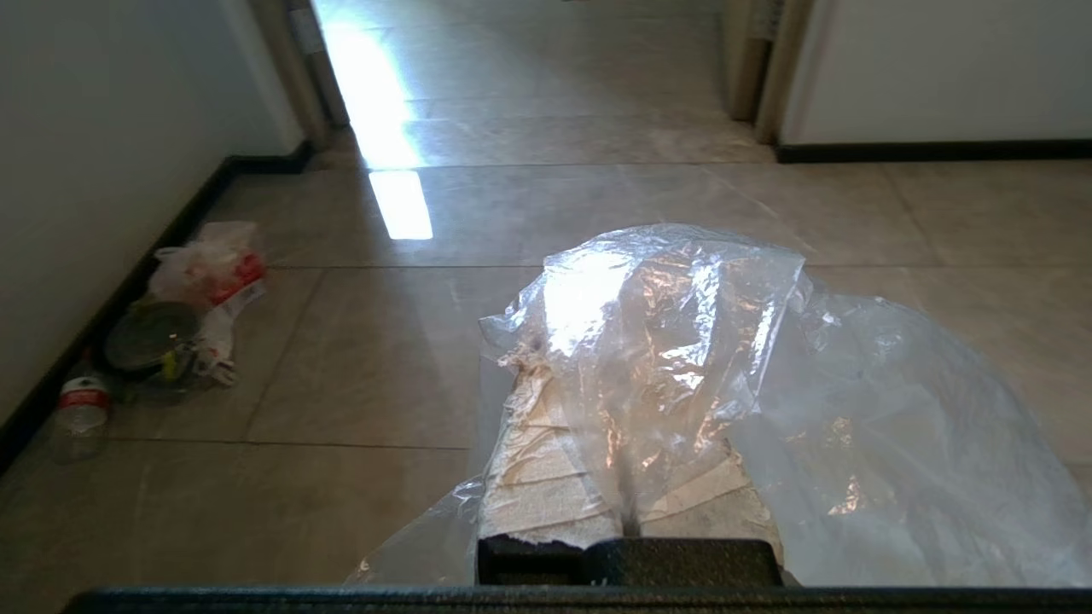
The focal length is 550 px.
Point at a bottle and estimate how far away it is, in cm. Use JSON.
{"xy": [81, 414], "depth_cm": 86.9}
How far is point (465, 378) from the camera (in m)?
0.93
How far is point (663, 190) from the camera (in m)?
1.27
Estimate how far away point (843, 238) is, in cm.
111.7
